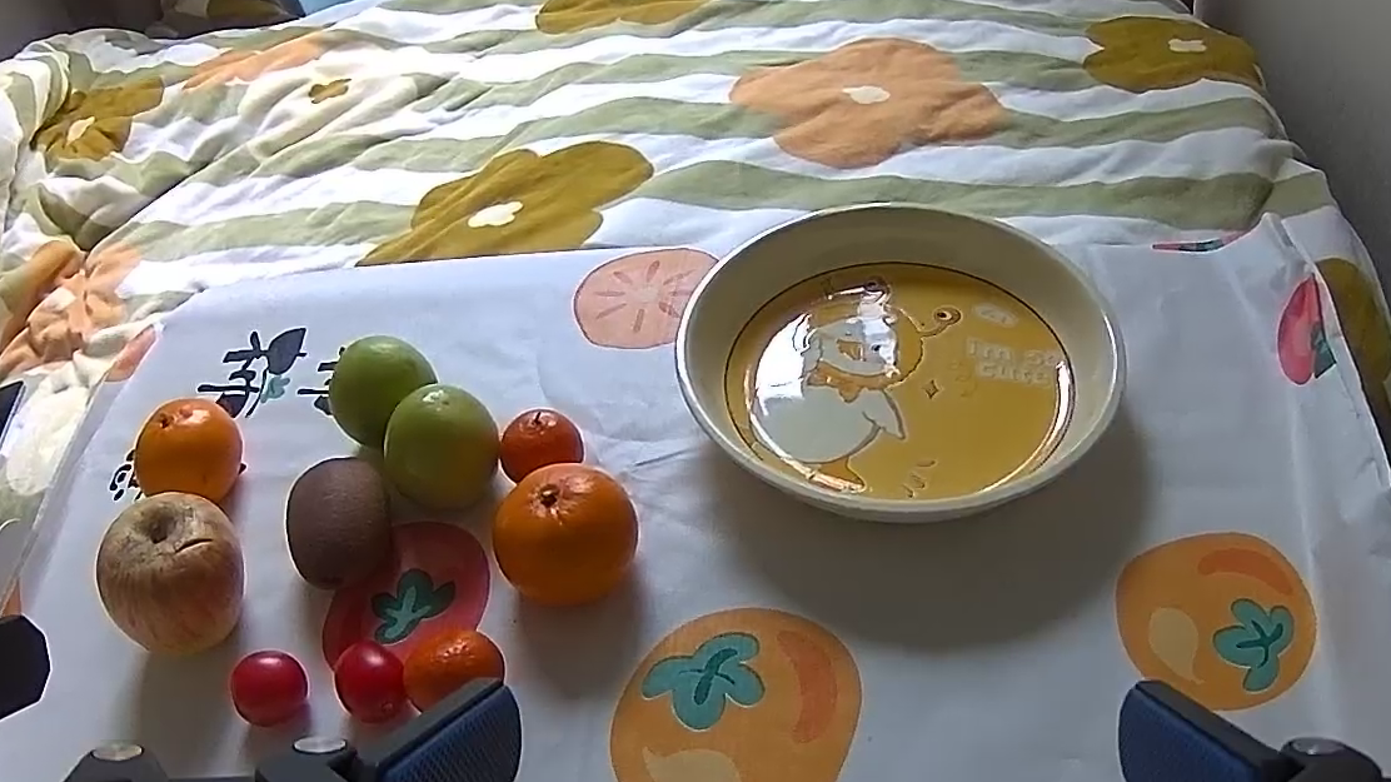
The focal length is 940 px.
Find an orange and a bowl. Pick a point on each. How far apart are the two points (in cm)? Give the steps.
Orange: at (567, 531), depth: about 34.2 cm
Bowl: at (880, 362), depth: about 43.9 cm
Gap in the image plane: about 14.4 cm
Depth gap = 43.9 - 34.2 = 9.7 cm
Distance = sqrt(gap in the image plane^2 + depth gap^2) = sqrt(14.4^2 + 9.7^2) = 17.4 cm
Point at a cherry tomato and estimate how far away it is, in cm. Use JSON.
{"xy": [269, 683], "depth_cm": 32.0}
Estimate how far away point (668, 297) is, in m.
0.484
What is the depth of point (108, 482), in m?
0.418
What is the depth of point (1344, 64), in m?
0.978
